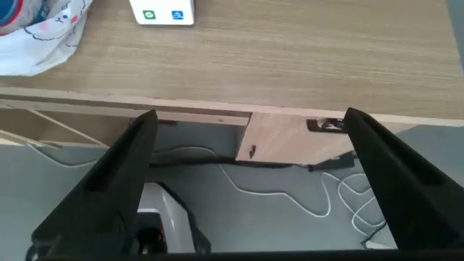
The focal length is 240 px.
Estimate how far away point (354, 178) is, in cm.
109.0
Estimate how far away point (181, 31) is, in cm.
39.9
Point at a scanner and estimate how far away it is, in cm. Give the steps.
Pixel: (163, 11)
Endpoints: (133, 12), (193, 12)
Size in pixels = 193 − 133 = 60 px
Actual size ≈ 9.6 cm
Distance from the camera = focal length × actual size / size in pixels = 240 × 9.6 / 60 = 38.4 cm
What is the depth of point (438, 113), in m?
0.387
